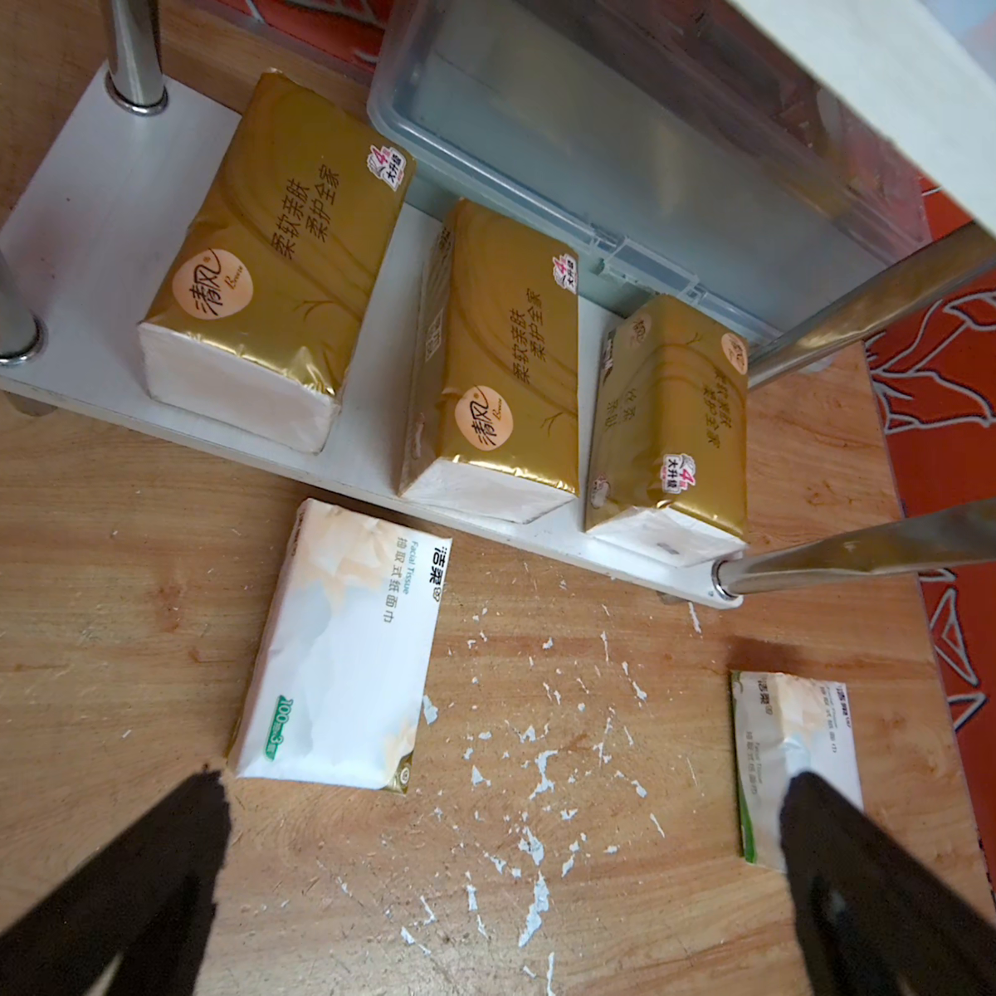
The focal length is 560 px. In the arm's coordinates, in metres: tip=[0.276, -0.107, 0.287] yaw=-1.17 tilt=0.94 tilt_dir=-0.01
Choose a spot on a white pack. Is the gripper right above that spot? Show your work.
White pack: pixel (329, 717)
Going straight down, the gripper lands at: (288, 740)
Gap right in the picture ~ 0.018 m
Gap up in the picture ~ 0.010 m
Picture right, in the arm's axes = (cos(yaw), sin(yaw)) = (cos(-1.17), sin(-1.17)) = (0.390, -0.921)
Picture up, in the arm's axes = (-sin(yaw), cos(yaw)) = (0.921, 0.390)
Move = gap right * picture right + gap up * picture up = 0.018 * (0.390, -0.921) + 0.010 * (0.921, 0.390) = (0.016, -0.013) m
Target = tip + move = (0.276, -0.107) + (0.016, -0.013) = (0.292, -0.120) m
Distance to move = sqrt(0.016**2 + (-0.013)**2) = 0.021 m
Lined up (within 0.02 m)? 0.021 >= 0.02, so no
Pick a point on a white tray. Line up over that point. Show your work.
White tray: pixel (91, 236)
Going straight down, the gripper lands at: (288, 740)
Gap right in the picture ~ -0.127 m
Gap up in the picture ~ 0.226 m
Picture right, in the arm's axes = (cos(yaw), sin(yaw)) = (cos(-1.17), sin(-1.17)) = (0.390, -0.921)
Picture up, in the arm's axes = (-sin(yaw), cos(yaw)) = (0.921, 0.390)
Move = gap right * picture right + gap up * picture up = -0.127 * (0.390, -0.921) + 0.226 * (0.921, 0.390) = (0.159, 0.205) m
Target = tip + move = (0.276, -0.107) + (0.159, 0.205) = (0.435, 0.098) m
Distance to move = sqrt(0.159**2 + 0.205**2) = 0.259 m
Already lined up (within 0.02 m)? 0.259 >= 0.02, so no
